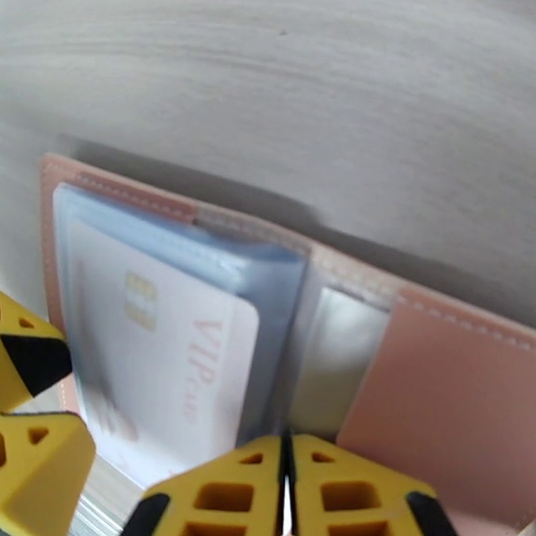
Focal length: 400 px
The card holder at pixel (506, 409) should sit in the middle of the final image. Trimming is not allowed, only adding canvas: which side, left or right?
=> right
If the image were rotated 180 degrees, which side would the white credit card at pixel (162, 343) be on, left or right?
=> right
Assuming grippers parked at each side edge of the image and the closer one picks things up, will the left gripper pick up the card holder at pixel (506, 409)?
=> no
